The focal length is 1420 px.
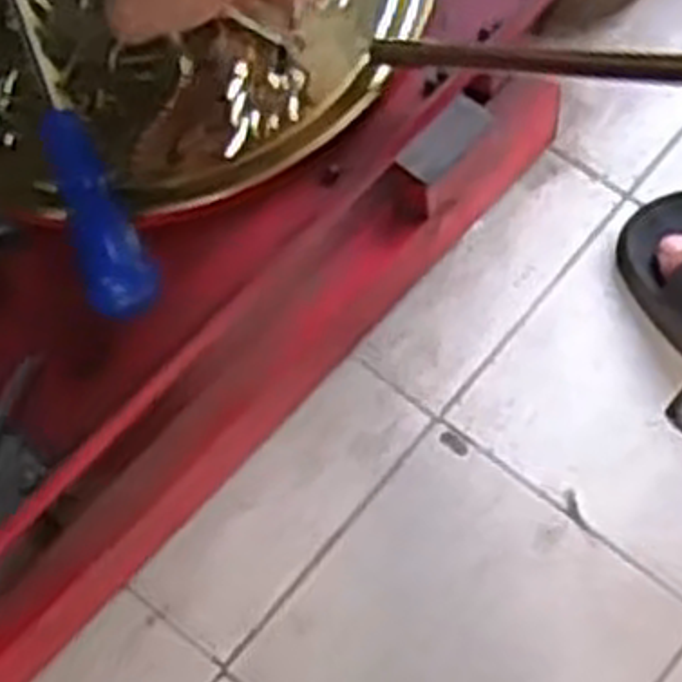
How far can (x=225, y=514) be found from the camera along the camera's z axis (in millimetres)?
868

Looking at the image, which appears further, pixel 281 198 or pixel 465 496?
pixel 465 496

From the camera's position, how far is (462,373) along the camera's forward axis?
0.892 m

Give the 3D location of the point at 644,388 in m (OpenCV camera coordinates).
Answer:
(0.187, 0.029, 0.867)

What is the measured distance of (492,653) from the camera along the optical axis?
81.9cm

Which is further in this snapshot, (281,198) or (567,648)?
(567,648)

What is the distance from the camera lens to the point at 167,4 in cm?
51.4

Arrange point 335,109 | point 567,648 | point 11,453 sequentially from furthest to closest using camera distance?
point 567,648, point 335,109, point 11,453

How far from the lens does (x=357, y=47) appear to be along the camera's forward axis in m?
0.598

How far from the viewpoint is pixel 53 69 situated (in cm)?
61.7

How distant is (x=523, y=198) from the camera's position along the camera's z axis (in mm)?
936

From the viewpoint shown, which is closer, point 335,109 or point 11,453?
point 11,453

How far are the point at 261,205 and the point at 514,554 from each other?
34.9cm

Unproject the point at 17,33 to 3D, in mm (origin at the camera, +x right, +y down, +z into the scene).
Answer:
(-140, -133, 622)

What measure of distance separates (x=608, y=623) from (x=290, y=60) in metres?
0.395

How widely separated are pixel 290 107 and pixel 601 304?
36.3 centimetres

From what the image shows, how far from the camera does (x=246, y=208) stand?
0.572m

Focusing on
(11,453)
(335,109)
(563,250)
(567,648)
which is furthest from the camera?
(563,250)

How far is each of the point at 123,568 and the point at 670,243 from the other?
38.6 centimetres

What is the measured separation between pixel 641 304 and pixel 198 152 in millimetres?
389

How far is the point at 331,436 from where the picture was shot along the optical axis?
881 millimetres

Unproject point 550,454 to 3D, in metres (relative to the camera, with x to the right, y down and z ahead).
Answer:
(0.128, 0.069, 0.861)

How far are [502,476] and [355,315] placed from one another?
0.434 ft
